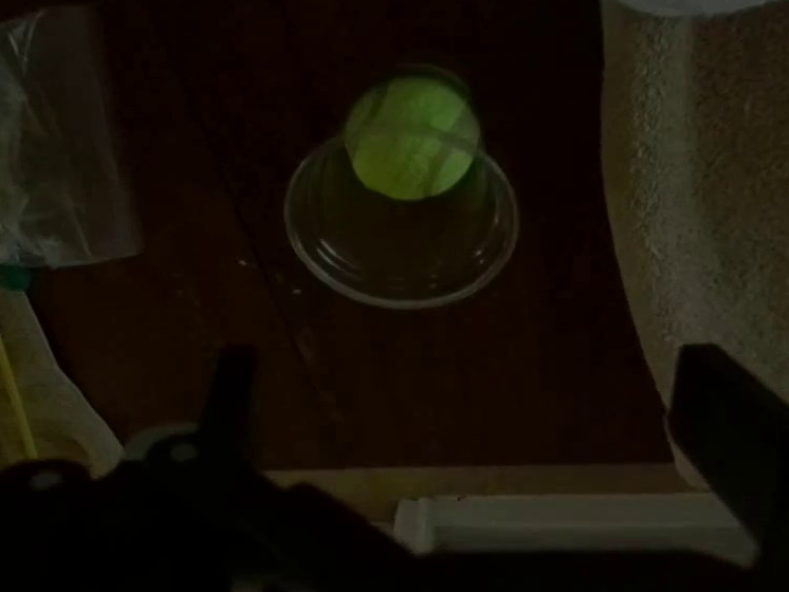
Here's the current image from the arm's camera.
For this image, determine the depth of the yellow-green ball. The yellow-green ball sits about 0.337 meters away.
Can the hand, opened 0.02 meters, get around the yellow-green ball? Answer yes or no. no
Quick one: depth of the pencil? 0.599 meters, roughly.
